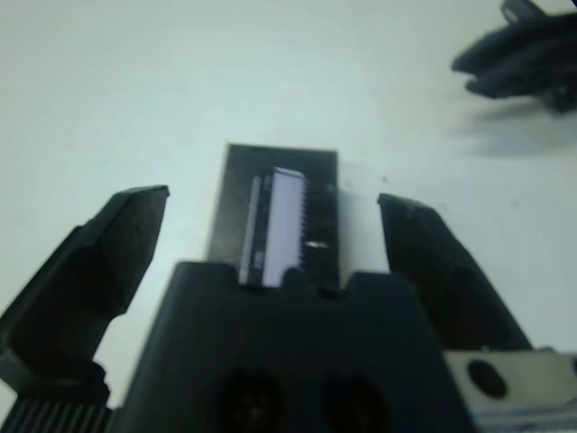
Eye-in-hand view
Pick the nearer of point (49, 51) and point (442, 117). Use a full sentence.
Looking at point (49, 51) and point (442, 117), the camera sits closer to point (442, 117).
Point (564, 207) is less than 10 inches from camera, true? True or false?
True.
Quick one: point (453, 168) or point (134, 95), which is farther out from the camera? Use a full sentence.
Between point (134, 95) and point (453, 168), the one lying at greater depth is point (134, 95).
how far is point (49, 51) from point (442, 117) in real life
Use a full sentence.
Measured in 3D, the distance from point (442, 117) to point (49, 51) is 15.1 inches.
